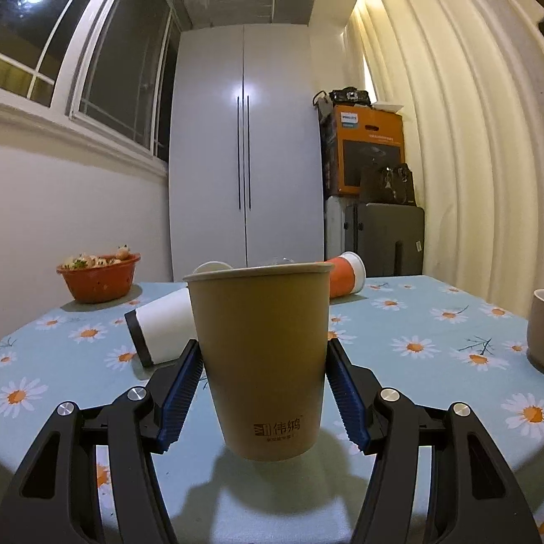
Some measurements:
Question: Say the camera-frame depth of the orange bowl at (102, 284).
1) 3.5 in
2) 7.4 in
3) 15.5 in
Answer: 3) 15.5 in

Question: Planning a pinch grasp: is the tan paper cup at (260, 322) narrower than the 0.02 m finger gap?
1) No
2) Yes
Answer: 1) No

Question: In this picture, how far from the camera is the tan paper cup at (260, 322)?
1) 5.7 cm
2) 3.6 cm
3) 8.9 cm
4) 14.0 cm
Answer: 3) 8.9 cm

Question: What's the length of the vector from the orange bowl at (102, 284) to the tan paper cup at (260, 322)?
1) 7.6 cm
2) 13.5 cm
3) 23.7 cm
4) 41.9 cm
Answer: 4) 41.9 cm

